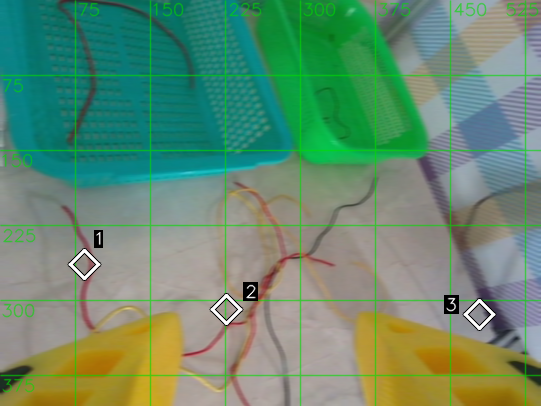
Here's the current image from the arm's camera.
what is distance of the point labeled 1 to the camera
12.6in
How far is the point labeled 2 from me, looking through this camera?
14.8in
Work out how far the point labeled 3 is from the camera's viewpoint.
24.7in
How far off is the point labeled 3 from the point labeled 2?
20.7in
